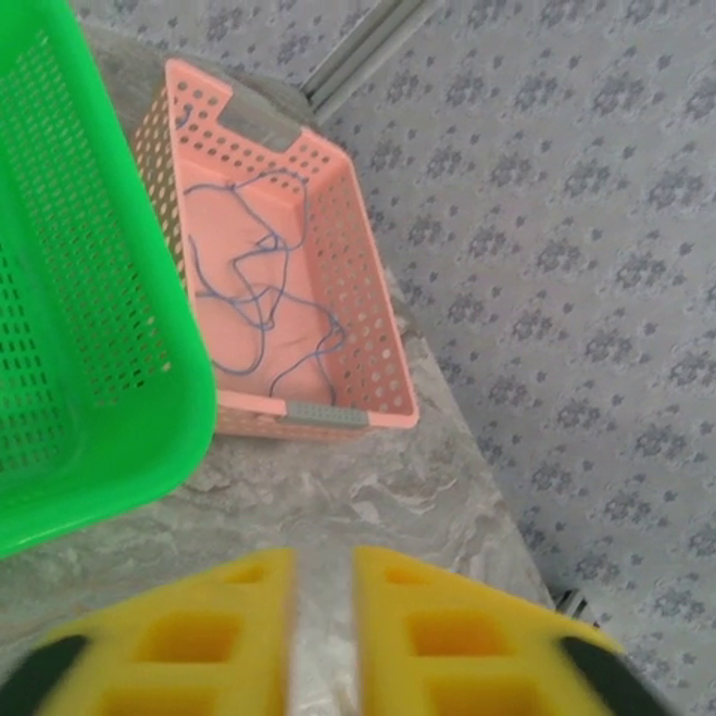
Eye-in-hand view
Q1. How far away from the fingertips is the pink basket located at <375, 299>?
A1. The gap is 0.446 m.

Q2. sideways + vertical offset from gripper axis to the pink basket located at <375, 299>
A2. It's 0.048 m to the right and 0.107 m down in the gripper's frame.

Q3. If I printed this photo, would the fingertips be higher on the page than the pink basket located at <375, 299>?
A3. No.

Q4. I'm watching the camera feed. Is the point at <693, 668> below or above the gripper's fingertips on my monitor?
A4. In the picture, the point at <693, 668> is below the gripper's fingertips.

